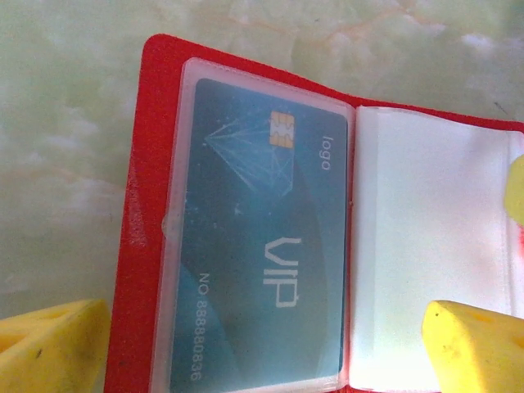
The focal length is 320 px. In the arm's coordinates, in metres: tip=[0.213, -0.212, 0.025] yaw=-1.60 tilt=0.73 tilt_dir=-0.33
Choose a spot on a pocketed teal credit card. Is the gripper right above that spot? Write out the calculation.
Pocketed teal credit card: at (259, 318)
Where the gripper would land: (265, 296)
Error right in the image ≈ -0.003 m
Error up in the image ≈ -0.006 m
Image right, in the arm's axes = (cos(yaw), sin(yaw)) = (cos(-1.60), sin(-1.60)) = (-0.029, -1.000)
Image up, in the arm's axes = (-sin(yaw), cos(yaw)) = (1.000, -0.029)
Move = error right × image right + error up × image up = -0.003 × (-0.029, -1.000) + (-0.006) × (1.000, -0.029) = (-0.006, 0.003) m
Goal = tip + move = (0.213, -0.212) + (-0.006, 0.003) = (0.207, -0.209) m
Length of the move = √((-0.006)² + 0.003²) = 0.007 m
Lined up (within 0.02 m)? 0.007 < 0.02, so yes
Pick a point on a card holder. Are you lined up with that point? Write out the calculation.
Card holder: at (435, 237)
Where the gripper would land: (265, 296)
Error right in the image ≈ 0.063 m
Error up in the image ≈ 0.019 m
Image right, in the arm's axes = (cos(yaw), sin(yaw)) = (cos(-1.60), sin(-1.60)) = (-0.029, -1.000)
Image up, in the arm's axes = (-sin(yaw), cos(yaw)) = (1.000, -0.029)
Move = error right × image right + error up × image up = 0.063 × (-0.029, -1.000) + 0.019 × (1.000, -0.029) = (0.017, -0.064) m
Goal = tip + move = (0.213, -0.212) + (0.017, -0.064) = (0.230, -0.276) m
Length of the move = √(0.017² + (-0.064)²) = 0.066 m
Lined up (within 0.02 m)? 0.066 ≥ 0.02, so no
